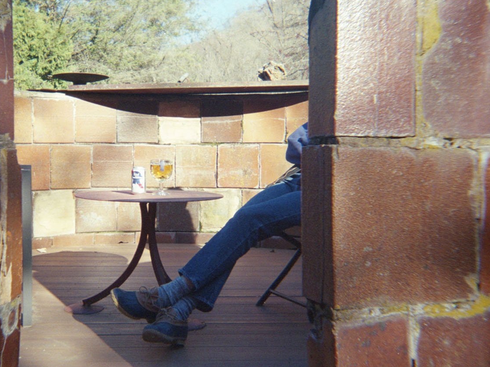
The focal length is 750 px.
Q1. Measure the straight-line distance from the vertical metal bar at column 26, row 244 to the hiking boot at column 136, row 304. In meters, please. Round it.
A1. About 0.65m.

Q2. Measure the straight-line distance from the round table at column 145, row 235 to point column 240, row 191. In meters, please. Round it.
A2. About 1.69m.

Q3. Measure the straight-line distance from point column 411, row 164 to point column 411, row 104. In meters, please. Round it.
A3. About 0.19m.

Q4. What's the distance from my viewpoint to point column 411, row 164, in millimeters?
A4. About 2285mm.

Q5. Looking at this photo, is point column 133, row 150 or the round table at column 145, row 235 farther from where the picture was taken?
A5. Point column 133, row 150.

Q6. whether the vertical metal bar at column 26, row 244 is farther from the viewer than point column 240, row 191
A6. No.

